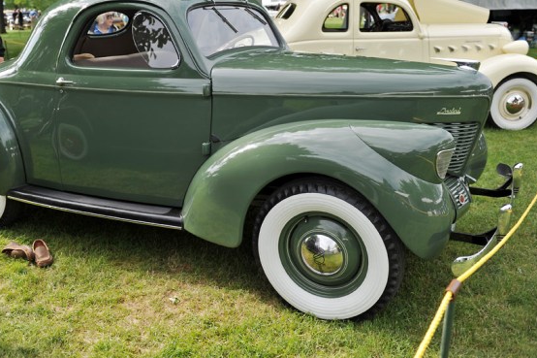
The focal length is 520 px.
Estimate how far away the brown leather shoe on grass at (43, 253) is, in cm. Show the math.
Endpoints: (40, 238), (45, 267)
Actual size ≈ 20.5 cm
Apparent size = √((45 − 40)² + (267 − 238)²) = 29 px
Distance from the camera = focal length × actual size ÷ apparent size = 520 × 20.5 ÷ 29 = 367.6 cm
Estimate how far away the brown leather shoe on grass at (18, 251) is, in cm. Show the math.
Endpoints: (3, 248), (34, 256)
Actual size ≈ 23.6 cm
Apparent size = √((34 − 3)² + (256 − 248)²) = 32 px
Distance from the camera = focal length × actual size ÷ apparent size = 520 × 23.6 ÷ 32 = 383.5 cm
